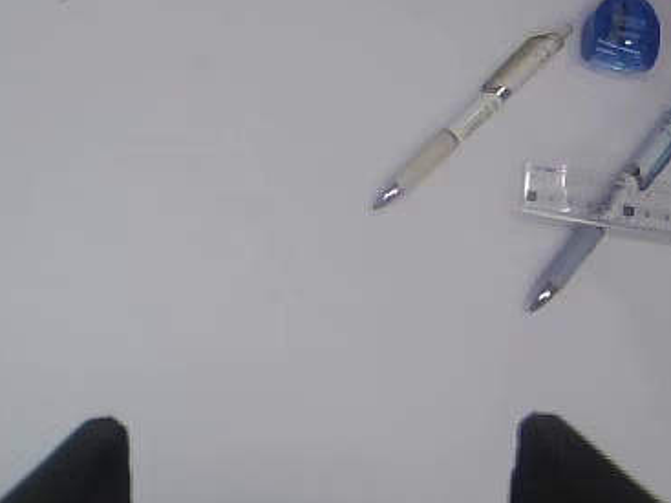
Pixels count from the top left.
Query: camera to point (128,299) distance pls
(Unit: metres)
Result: I'd say 0.42m.
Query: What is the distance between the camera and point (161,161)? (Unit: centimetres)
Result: Close to 44cm.
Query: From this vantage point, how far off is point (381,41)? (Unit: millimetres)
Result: Estimated at 471mm.
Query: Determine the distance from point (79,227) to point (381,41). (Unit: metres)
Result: About 0.18m, straight-line.
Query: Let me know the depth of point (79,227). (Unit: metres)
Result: Its depth is about 0.42m.
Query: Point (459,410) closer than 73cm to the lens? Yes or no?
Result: Yes.
